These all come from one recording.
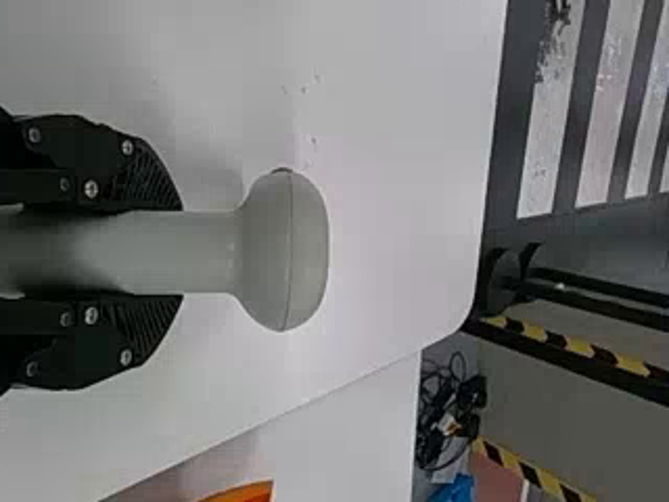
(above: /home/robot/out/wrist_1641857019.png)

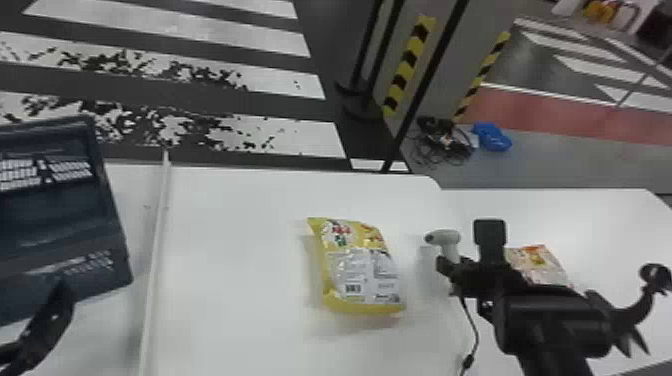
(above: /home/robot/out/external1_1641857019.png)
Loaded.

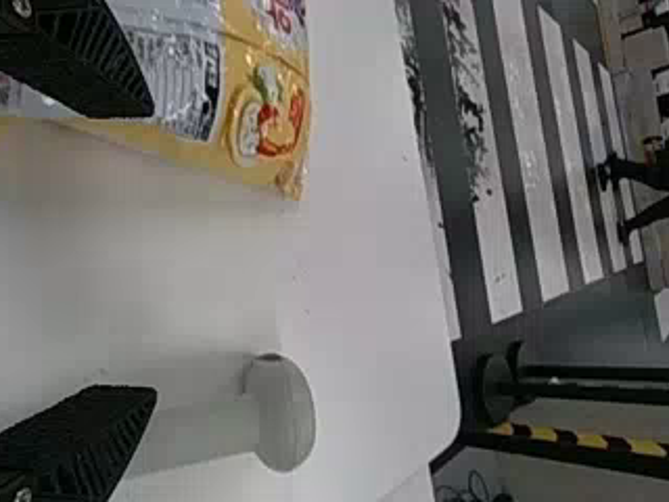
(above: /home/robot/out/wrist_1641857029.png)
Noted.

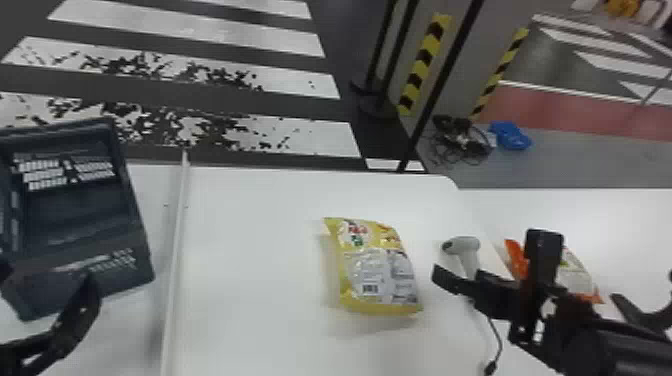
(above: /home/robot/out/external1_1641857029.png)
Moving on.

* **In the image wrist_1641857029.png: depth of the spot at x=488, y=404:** 2.1 meters
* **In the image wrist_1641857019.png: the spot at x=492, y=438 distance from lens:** 2.2 meters
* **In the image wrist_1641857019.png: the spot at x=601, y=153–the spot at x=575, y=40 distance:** 0.8 meters
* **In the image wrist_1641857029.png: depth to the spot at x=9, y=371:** 0.2 meters
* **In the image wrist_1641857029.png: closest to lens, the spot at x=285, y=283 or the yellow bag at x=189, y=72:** The yellow bag at x=189, y=72
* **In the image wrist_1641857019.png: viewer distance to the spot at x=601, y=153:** 2.8 meters
